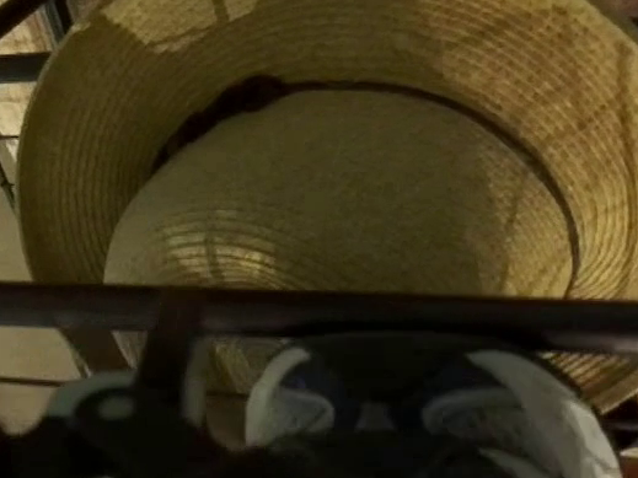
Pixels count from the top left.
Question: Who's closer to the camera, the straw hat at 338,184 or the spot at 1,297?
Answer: spot at 1,297

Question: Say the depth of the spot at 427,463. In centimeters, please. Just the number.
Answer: 17.1

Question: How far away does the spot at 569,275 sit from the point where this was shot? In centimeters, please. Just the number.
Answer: 37.5

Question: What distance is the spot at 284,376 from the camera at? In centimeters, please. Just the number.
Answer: 22.5

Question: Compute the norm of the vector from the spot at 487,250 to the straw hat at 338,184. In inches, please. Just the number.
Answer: 2.3

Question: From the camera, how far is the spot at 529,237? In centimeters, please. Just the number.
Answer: 34.4

